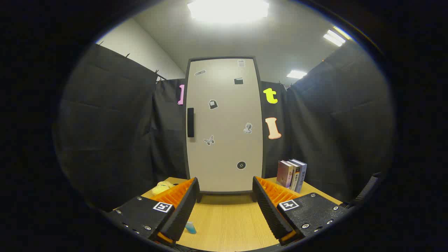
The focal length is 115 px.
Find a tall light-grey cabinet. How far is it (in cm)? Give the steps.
Position in the image: (224, 126)
Edges: (185, 126), (262, 123)
Size in the image = √((262 - 185)² + (126 - 123)²) = 77 px
True size ≈ 33.9 cm
Distance = focal length × true size / size in the image = 115 × 33.9 / 77 = 50.6 cm
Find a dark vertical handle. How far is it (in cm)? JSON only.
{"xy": [190, 122], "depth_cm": 47.5}
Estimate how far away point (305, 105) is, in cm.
97.6
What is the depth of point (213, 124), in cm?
49.7
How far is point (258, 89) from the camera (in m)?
0.49
